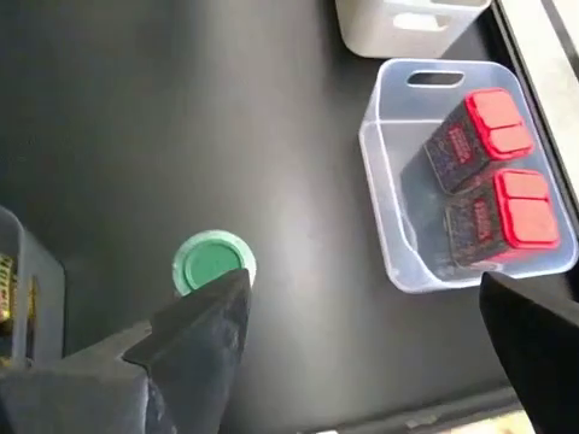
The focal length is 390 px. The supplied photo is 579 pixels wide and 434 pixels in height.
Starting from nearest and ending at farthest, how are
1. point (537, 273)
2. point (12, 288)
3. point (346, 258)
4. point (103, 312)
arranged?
point (12, 288) < point (537, 273) < point (103, 312) < point (346, 258)

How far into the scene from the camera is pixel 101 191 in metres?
0.332

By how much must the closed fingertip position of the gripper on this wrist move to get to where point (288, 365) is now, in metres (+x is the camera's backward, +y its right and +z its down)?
(-0.199, -0.023, 0.098)

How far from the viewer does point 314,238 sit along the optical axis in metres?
0.344

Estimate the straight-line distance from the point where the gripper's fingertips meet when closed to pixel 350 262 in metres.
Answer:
0.238

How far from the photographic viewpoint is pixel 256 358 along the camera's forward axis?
11.99 inches

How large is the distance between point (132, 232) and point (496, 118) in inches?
12.30

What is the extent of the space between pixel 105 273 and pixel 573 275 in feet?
1.394

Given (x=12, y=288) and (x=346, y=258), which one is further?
(x=346, y=258)

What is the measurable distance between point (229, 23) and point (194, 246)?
0.287m

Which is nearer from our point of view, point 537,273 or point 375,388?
point 537,273

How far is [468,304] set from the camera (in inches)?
13.54

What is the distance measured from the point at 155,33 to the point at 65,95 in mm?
102

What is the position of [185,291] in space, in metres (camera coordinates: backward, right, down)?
(-0.210, -0.054, 0.039)

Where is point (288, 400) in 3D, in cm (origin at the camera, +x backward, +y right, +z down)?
(-29.7, 0.0, 14.0)

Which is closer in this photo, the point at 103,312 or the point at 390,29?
the point at 103,312

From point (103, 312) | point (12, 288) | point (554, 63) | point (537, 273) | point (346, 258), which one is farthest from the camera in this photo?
point (554, 63)

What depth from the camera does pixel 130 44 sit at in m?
0.382

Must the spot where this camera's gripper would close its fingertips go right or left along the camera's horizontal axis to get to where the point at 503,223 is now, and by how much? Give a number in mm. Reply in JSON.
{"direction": "right", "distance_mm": 142}

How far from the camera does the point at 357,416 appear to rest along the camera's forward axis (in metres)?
0.299

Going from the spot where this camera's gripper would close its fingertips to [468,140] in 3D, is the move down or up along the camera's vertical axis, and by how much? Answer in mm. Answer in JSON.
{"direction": "up", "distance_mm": 86}

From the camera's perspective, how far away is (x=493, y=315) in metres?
0.092

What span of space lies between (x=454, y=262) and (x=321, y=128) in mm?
181

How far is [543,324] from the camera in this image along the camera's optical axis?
7.2 centimetres

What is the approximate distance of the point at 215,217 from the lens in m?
0.338

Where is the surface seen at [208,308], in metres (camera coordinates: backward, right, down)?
(-0.083, -0.017, 0.019)

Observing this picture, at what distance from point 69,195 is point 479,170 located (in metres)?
0.338
